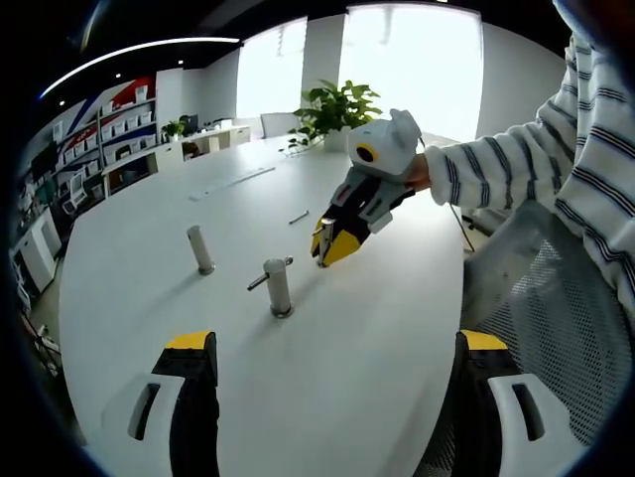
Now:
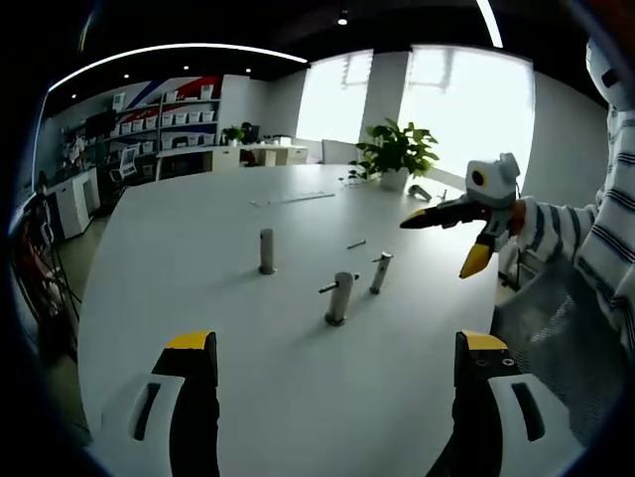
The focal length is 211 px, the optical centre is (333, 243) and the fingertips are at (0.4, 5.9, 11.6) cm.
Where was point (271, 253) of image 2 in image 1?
[205, 251]
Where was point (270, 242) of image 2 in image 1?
[200, 240]
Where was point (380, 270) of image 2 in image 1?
[325, 241]
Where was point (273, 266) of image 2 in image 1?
[211, 264]
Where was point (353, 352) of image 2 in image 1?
[308, 343]
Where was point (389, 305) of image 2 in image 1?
[341, 279]
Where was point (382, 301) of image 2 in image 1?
[332, 275]
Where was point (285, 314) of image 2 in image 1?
[229, 314]
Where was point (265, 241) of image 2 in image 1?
[194, 241]
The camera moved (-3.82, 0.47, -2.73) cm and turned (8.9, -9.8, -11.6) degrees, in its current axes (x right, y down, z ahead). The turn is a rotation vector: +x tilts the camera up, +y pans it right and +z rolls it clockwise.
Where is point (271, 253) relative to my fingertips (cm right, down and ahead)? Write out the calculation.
Match in image 1: (205, 251)
Lens distortion: too large to triangulate
Depth by eye ~ 28.7 cm
Right of the camera ~ -8.6 cm
Down from the camera ~ 1.4 cm
Offset = (right, down, depth) - fingertips = (-8.6, 1.4, 28.7) - (0.4, 5.9, 11.6) = (-9.0, -4.5, 17.1) cm
Would closing now pinch that exact spot? no
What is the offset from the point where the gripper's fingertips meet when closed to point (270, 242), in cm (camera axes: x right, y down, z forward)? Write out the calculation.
Match in image 1: (200, 240)
Lens distortion: too large to triangulate
Depth by eye ~ 27.7 cm
Right of the camera ~ -8.5 cm
Down from the camera ~ -0.1 cm
Offset = (right, down, depth) - fingertips = (-8.5, -0.1, 27.7) - (0.4, 5.9, 11.6) = (-8.9, -6.0, 16.1) cm
Would closing now pinch that exact spot? no
